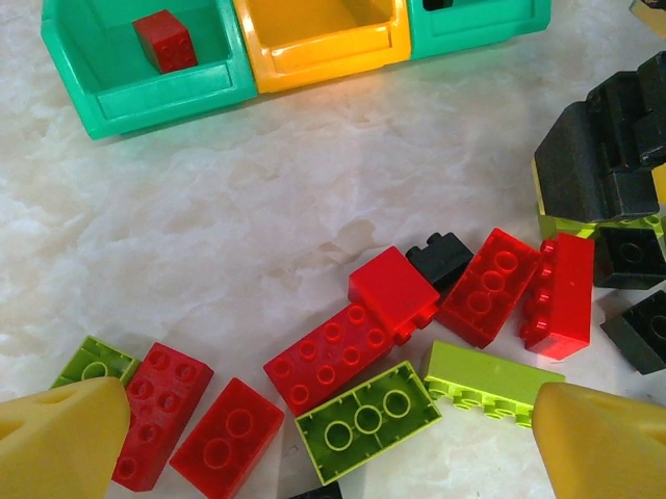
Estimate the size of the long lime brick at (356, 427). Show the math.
Real size ~ 6.4 cm
Edges: (308, 453), (426, 391)
Size in pixels = sqrt((426 - 308)**2 + (453 - 391)**2) = 133 px
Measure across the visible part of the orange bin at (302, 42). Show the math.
Real size ~ 12.3 cm
Edges: (246, 46), (410, 46)
Size in pixels = 410 - 246 = 164 px
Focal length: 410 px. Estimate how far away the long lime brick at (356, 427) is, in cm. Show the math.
Depth = focal length * real size / size in pixels = 410 * 6.4 / 133 = 19.7 cm
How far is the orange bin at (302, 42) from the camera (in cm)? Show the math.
Depth = focal length * real size / size in pixels = 410 * 12.3 / 164 = 30.8 cm
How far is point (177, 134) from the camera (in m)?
0.316
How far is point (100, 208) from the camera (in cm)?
28.4
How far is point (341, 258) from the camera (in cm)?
26.2
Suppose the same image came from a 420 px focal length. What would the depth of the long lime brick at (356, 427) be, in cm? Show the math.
Depth = focal length * real size / size in pixels = 420 * 6.4 / 133 = 20.2 cm
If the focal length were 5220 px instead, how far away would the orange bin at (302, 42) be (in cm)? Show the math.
Depth = focal length * real size / size in pixels = 5220 * 12.3 / 164 = 391.5 cm
